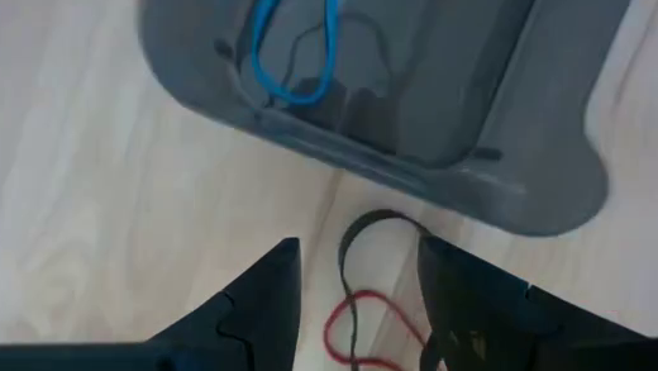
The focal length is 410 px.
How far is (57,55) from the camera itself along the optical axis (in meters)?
0.18

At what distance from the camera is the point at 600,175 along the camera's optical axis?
0.21m

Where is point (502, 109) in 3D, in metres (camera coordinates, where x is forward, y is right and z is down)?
(0.200, 0.084, -0.037)

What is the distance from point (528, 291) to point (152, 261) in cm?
17.7

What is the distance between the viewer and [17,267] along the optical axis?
195mm

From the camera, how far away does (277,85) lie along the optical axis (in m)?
0.19

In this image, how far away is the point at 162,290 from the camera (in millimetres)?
202

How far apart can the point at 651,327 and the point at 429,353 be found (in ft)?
0.40

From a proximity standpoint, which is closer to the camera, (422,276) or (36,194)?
(422,276)

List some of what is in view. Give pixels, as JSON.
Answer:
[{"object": "blue band", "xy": [294, 23]}, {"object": "dark brown rubber band", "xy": [368, 277]}]

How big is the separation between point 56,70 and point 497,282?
20.4cm

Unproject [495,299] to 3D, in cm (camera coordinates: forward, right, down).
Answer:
(7.1, 2.8, 1.9)

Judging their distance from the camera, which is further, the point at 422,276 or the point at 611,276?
the point at 611,276

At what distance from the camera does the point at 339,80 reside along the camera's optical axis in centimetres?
19.3

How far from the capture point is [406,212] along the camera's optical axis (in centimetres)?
20.5

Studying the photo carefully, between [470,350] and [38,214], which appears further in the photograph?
[38,214]

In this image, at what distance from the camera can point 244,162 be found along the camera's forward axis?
197 mm

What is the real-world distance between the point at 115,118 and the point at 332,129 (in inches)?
4.03
